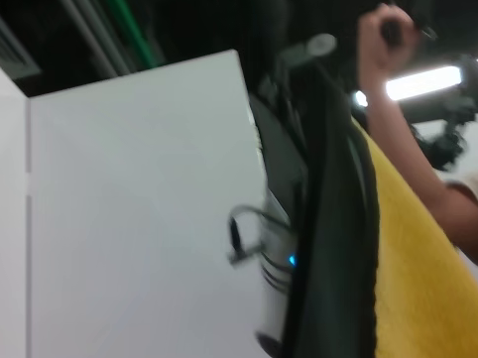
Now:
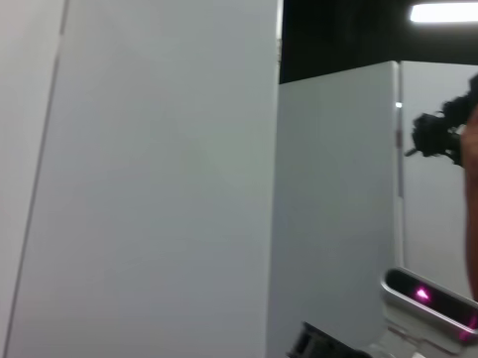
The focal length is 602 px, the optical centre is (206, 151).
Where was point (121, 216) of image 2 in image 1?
[131, 350]
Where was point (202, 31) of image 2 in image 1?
[174, 134]
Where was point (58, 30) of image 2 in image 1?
[23, 167]
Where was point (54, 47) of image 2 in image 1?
[22, 185]
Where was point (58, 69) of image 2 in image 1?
[30, 207]
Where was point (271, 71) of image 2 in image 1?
[254, 158]
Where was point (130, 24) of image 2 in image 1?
[98, 144]
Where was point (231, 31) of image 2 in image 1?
[203, 128]
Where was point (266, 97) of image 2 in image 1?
[256, 184]
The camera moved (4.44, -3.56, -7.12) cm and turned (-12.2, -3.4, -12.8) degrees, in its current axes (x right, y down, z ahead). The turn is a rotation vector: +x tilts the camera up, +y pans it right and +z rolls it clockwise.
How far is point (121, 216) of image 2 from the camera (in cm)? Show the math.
Same point in image 1: (131, 350)
Lens distortion: small
Corrected for the turn = (131, 350) rotated by (12.2, 3.4, 12.8) degrees = (143, 199)
Shift in x = 143 - 121 = 22 px
Pixels from centre = 143 - 206 = -63 px
Depth = (focal length * move right - pixels from centre * move ahead) / shift = (602 * 4.44 - (-63) * (-7.12)) / 22 = (2672.88 - 448.56) / 22 = 2224.32 / 22 = 101.1 cm
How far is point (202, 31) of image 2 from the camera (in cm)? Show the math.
Same point in image 1: (174, 134)
Lens distortion: small
Corrected for the turn = (174, 134) rotated by (12.2, 3.4, 12.8) degrees = (228, 1)
Shift in y = 1 - 31 = -30 px
Pixels from centre = 1 - 151 = -150 px
Depth = (focal length * move down - pixels from centre * move ahead) / shift = (602 * (-3.56) - (-150) * (-7.12)) / (-30) = (-2143.12 - 1068) / (-30) = -3211.12 / (-30) = 107.0 cm
